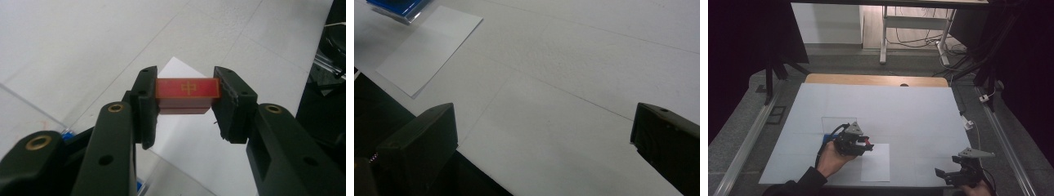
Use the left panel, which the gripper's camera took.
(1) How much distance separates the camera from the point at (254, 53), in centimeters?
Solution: 24.3 cm.
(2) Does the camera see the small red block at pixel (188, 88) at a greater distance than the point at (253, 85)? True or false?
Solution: False.
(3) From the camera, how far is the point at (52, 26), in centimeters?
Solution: 22.1 cm.
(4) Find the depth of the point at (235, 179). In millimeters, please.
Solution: 172 mm.
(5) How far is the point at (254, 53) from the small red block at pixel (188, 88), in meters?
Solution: 0.186 m.
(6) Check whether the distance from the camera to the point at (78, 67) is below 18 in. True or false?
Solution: True.
